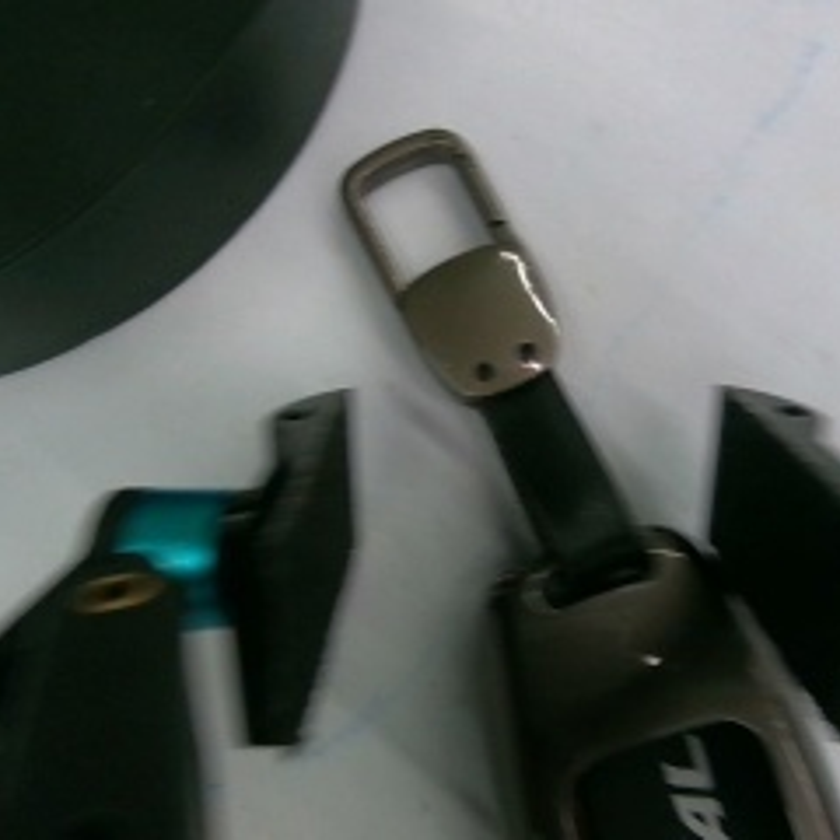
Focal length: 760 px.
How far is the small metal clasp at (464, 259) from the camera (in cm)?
11.7
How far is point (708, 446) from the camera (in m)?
0.115
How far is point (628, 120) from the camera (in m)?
0.123
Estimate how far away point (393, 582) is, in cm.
11.2
